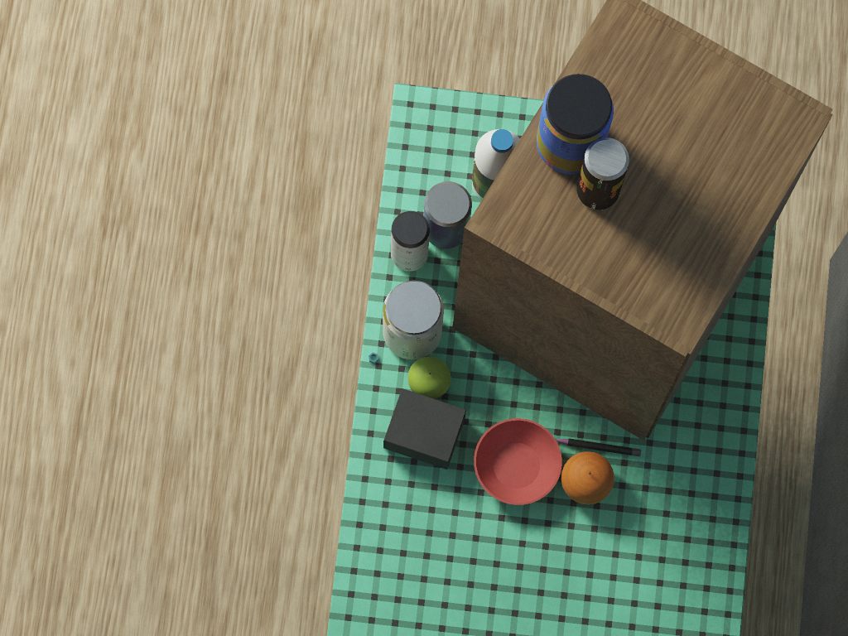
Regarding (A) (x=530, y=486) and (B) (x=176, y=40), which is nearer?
(A) (x=530, y=486)

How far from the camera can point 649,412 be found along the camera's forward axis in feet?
11.916

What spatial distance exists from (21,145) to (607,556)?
4.638 feet

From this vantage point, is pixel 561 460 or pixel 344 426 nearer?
pixel 561 460

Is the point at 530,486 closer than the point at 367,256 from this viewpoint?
Yes

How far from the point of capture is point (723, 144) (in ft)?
10.995

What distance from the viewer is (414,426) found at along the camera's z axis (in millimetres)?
3734

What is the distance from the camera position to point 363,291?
14.949ft

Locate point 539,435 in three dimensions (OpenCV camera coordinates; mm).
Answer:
(161, 163, 3770)

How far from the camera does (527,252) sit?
3314 mm

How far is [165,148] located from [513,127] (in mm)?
911

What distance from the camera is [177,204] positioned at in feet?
15.049

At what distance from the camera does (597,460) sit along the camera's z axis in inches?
146.60

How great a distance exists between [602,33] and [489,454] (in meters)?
0.683

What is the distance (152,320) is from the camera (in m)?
4.538

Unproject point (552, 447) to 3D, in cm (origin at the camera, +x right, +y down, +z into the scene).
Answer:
(17.9, 18.0, 376.1)

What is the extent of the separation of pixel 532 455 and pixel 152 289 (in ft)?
3.309
